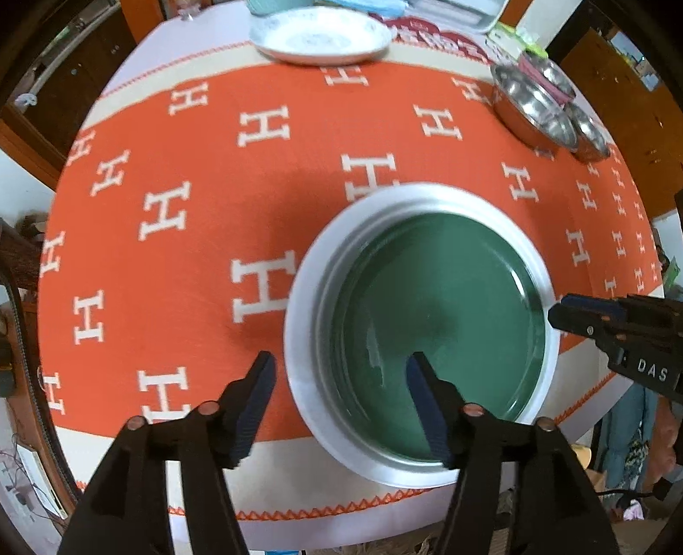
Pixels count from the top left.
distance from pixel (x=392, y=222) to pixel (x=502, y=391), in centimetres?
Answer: 15.8 centimetres
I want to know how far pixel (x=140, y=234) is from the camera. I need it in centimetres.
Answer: 17.2 centimetres
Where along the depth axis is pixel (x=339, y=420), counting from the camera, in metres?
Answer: 0.146 metres
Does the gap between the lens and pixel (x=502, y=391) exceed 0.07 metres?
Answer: yes
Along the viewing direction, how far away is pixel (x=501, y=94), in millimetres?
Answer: 210 millimetres
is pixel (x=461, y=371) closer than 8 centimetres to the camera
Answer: no
